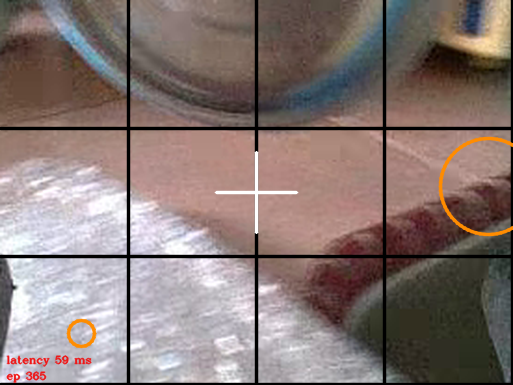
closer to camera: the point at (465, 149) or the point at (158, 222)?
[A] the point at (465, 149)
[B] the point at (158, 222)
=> B
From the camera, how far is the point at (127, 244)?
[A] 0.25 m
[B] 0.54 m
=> A
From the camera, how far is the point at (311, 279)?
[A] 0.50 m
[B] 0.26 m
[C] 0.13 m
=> B
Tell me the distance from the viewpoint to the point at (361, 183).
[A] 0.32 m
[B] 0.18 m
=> A
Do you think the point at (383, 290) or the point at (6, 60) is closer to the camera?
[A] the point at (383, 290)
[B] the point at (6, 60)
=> A
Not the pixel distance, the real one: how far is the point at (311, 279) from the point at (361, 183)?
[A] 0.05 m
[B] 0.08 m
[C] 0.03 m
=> B
